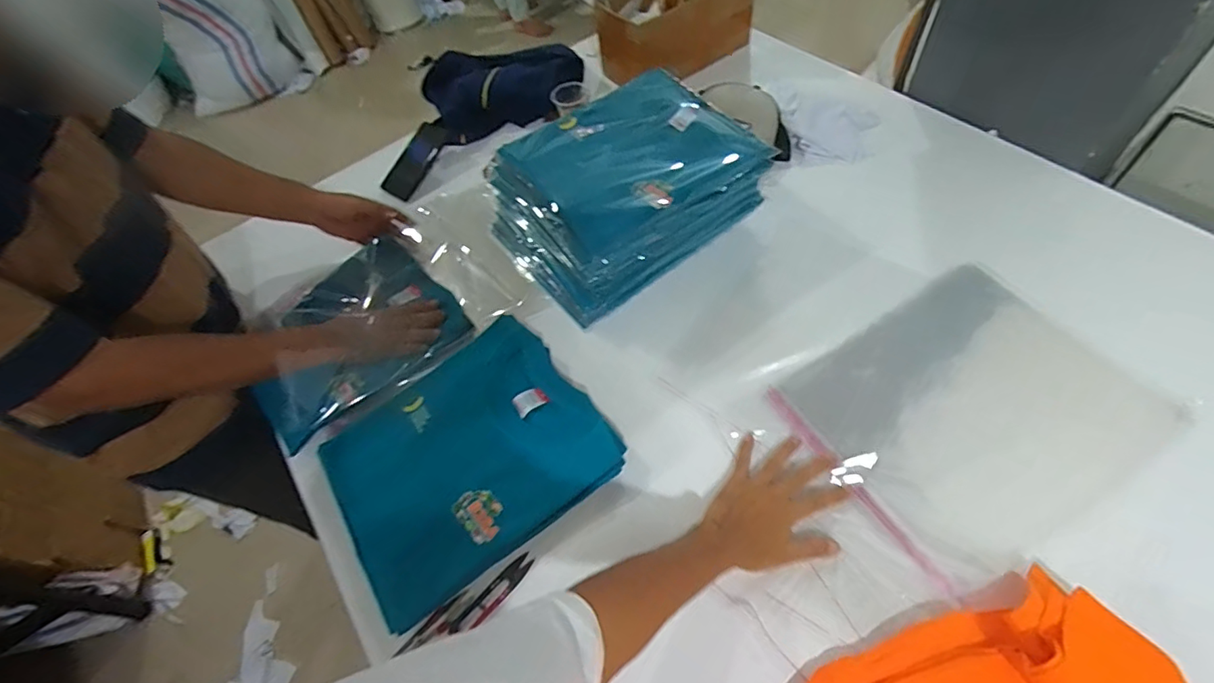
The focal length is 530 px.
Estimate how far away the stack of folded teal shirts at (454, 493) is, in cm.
70.2
